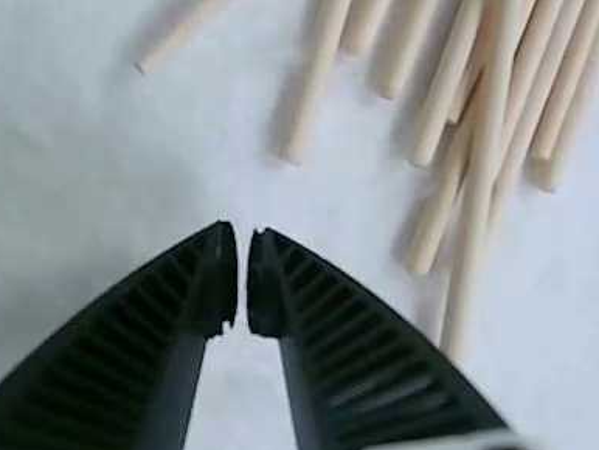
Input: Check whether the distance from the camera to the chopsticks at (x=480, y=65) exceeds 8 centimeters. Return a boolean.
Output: true
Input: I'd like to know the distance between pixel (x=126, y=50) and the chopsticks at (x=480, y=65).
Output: Estimated: 8.4 centimeters.
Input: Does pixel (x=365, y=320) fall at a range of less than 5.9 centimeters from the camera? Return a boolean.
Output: false
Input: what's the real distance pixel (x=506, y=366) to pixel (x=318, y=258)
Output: 8.4 centimeters
